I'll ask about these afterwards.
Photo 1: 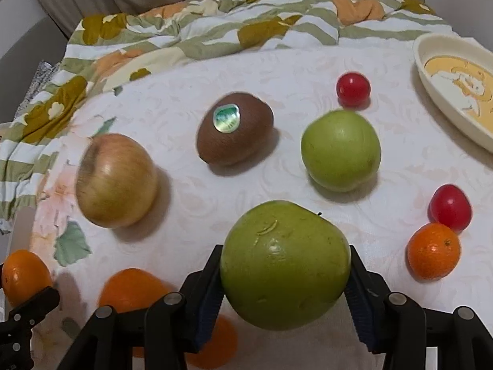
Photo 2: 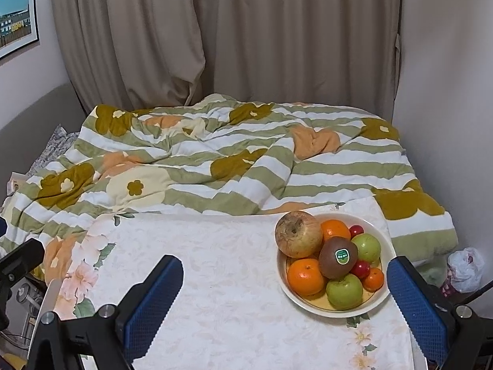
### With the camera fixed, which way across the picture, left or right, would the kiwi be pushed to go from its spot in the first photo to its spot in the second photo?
Right

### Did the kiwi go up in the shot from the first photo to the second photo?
No

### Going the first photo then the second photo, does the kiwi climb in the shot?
No

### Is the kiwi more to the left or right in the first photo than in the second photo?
Left

